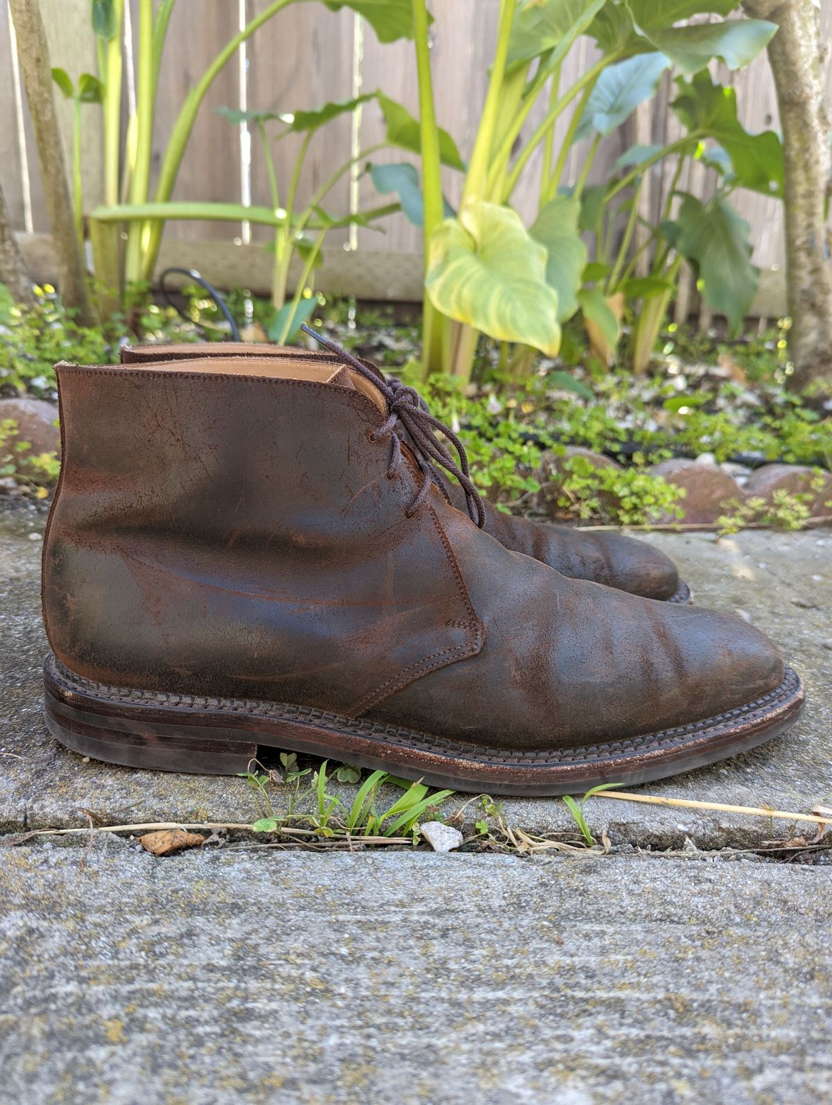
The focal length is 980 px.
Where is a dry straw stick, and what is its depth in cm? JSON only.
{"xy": [717, 805], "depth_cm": 38.4}
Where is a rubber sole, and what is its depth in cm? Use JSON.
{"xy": [381, 747], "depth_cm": 38.6}
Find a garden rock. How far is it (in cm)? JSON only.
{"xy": [699, 489], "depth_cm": 76.8}
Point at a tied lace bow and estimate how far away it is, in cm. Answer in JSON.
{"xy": [418, 435], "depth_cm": 39.3}
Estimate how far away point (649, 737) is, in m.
0.392
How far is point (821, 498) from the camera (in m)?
0.774
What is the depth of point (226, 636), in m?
0.377
